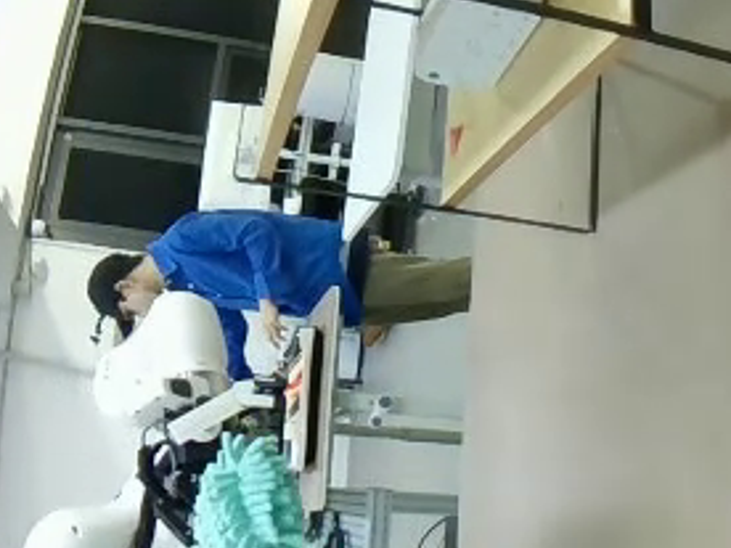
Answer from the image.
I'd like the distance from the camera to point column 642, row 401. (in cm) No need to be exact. 76
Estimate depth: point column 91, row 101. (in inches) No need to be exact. 226
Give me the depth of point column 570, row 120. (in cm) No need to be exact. 102
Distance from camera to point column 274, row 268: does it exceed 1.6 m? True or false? True.
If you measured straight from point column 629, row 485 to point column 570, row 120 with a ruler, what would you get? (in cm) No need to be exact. 43
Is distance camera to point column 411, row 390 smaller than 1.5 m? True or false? False.
